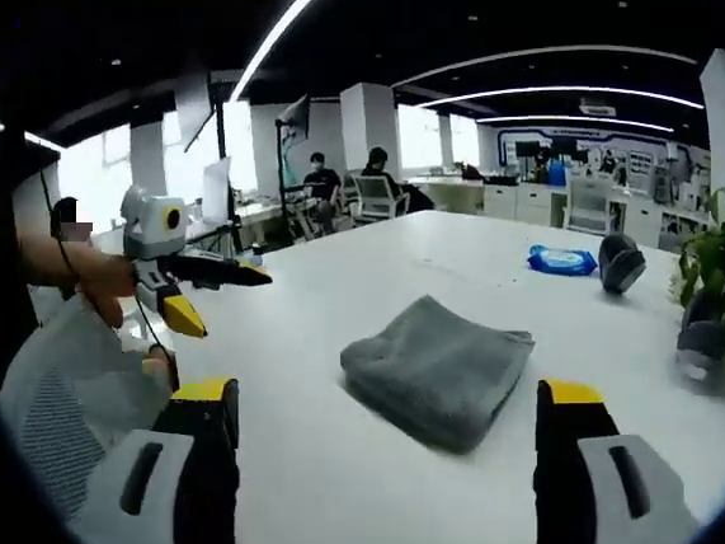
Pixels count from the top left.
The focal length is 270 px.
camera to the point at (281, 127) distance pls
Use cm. 196.2 cm.
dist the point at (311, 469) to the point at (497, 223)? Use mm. 1050 mm.
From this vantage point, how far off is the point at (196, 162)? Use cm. 352.8 cm.
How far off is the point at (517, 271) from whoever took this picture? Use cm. 53.9 cm.
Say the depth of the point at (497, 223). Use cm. 97.6 cm.
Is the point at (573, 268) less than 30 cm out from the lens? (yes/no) No.
